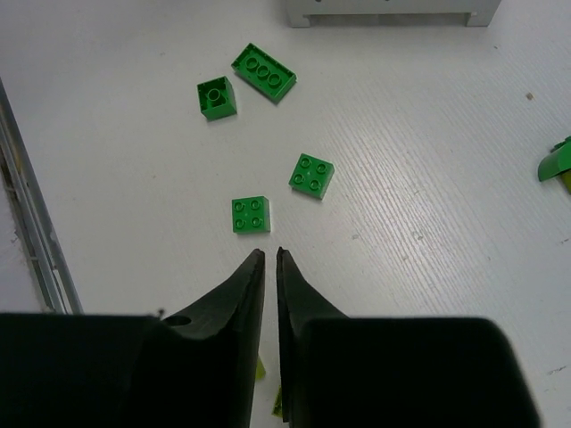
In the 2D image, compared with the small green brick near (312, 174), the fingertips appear lower.
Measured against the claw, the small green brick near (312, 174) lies right.
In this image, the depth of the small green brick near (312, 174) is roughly 0.317 m.
